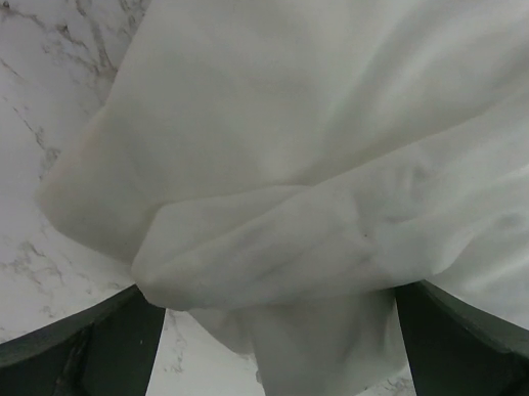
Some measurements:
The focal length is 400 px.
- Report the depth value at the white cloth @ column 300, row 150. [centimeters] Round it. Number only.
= 12
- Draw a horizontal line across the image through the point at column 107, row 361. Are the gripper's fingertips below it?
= no
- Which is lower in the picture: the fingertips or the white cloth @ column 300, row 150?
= the fingertips
